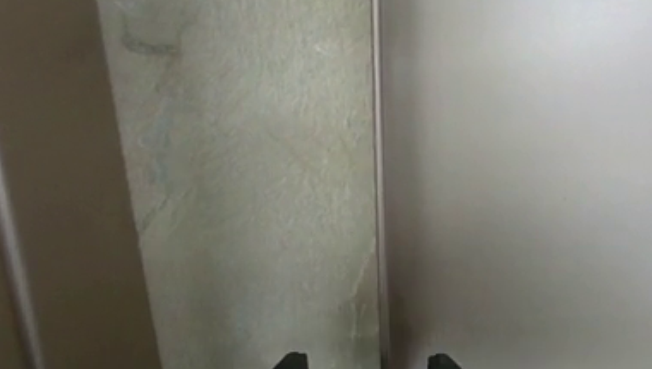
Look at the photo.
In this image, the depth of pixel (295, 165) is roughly 16cm.
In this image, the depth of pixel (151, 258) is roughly 17cm.
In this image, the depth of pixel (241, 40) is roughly 16cm.
